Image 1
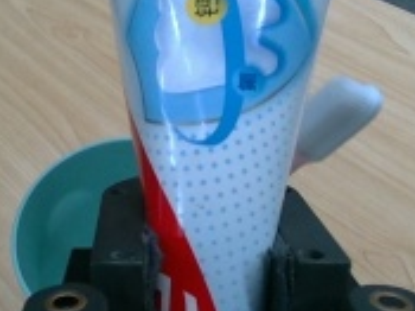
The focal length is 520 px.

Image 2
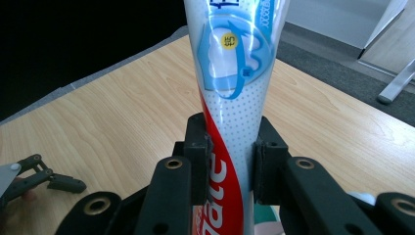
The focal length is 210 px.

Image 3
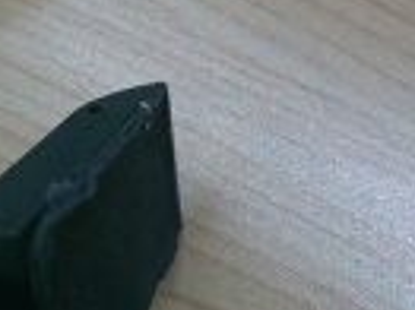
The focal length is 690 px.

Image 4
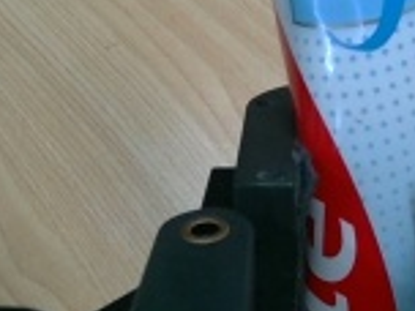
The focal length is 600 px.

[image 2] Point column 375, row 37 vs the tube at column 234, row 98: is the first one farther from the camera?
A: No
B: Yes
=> B
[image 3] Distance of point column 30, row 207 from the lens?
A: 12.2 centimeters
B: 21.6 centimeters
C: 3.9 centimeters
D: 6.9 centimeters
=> D
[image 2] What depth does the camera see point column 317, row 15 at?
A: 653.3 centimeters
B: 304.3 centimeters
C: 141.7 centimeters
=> C
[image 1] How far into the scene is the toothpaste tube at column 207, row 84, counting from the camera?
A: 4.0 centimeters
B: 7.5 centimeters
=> B
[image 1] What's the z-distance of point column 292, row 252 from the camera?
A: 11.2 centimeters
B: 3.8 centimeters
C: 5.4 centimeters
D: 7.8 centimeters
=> D
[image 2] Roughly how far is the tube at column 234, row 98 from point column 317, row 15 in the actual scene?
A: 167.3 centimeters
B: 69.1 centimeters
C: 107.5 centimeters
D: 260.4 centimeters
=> A
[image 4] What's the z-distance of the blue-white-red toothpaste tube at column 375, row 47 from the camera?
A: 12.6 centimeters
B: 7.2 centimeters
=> B
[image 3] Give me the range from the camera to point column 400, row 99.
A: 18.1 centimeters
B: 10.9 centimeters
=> B
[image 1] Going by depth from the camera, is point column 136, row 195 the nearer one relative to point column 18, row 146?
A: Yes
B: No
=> A
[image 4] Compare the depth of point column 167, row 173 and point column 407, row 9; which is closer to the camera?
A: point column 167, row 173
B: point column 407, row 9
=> B
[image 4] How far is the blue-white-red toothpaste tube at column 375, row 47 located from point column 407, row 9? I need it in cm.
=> 0.6 centimeters.
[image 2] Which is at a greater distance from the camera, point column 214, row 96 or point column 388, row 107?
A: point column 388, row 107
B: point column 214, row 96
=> A
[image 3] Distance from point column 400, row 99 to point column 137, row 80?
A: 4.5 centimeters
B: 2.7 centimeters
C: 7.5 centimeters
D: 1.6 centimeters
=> A
